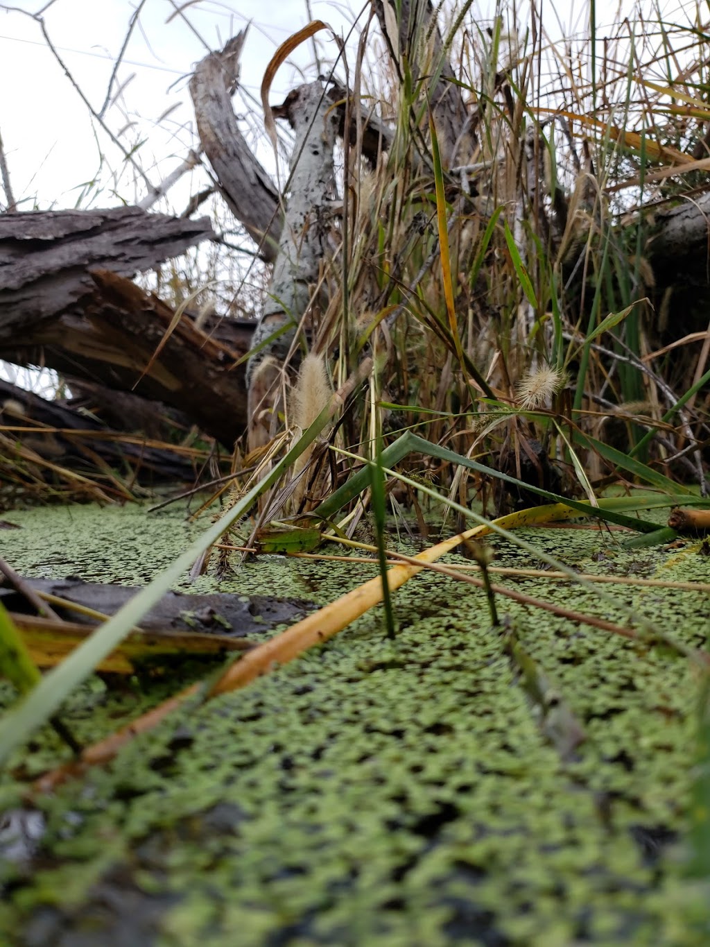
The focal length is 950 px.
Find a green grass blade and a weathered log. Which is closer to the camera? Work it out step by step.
Green grass blade: at (630, 465), depth ≈ 47.8 cm
Weathered log: at (295, 252), depth ≈ 71.3 cm
Comparison: 47.8 < 71.3
Closer: green grass blade
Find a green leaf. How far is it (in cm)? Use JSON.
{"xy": [520, 267], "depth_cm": 48.6}
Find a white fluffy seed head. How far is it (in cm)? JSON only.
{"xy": [539, 387], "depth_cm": 46.0}
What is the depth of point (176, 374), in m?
0.877
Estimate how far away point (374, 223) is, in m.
0.504
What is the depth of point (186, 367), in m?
0.868
